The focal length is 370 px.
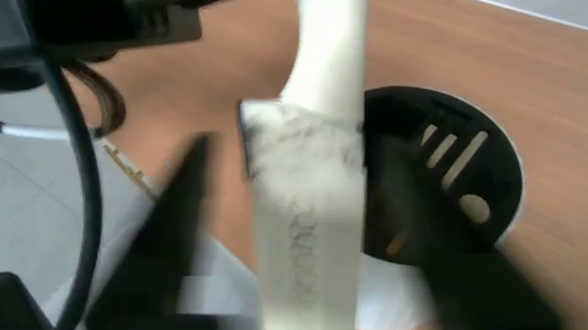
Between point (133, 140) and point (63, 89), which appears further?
point (133, 140)

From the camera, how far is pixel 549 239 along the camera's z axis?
0.401 metres

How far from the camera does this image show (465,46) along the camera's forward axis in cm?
57.7

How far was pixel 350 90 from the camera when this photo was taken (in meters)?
0.146

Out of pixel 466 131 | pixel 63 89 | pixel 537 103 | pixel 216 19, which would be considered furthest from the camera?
pixel 216 19

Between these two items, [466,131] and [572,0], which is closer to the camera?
[466,131]

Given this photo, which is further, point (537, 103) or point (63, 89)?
point (537, 103)

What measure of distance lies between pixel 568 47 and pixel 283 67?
0.419 metres

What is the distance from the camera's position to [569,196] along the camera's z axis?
425 millimetres

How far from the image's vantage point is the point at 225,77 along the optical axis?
61.2 cm

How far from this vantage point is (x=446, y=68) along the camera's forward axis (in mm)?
557

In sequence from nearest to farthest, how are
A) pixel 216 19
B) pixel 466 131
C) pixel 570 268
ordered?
pixel 466 131, pixel 570 268, pixel 216 19

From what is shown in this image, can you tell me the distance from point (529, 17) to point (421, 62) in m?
0.196

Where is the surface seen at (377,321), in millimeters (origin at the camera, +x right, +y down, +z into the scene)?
(72, 135, 327)

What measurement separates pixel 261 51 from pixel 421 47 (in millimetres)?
264

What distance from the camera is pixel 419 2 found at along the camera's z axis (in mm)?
656

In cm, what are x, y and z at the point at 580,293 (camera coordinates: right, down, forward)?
(27.2, 12.2, 37.0)

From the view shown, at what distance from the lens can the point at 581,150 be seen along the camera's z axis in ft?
1.487

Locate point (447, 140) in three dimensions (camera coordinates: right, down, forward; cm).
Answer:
(10.6, -1.8, 26.1)

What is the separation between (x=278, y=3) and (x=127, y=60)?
31.5cm

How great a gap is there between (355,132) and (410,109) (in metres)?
0.150

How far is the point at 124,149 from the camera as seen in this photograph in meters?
0.550

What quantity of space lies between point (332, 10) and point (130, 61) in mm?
648
